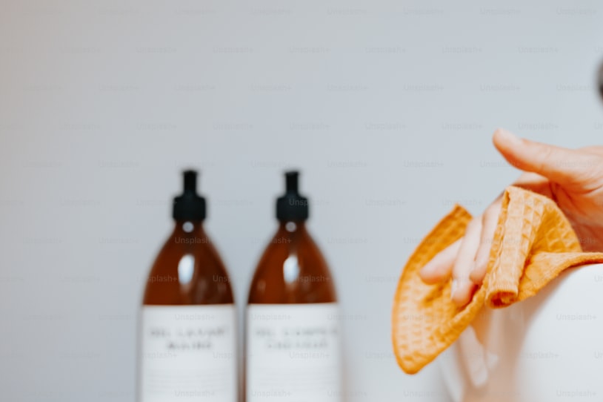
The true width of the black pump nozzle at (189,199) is 2.3 centimeters.
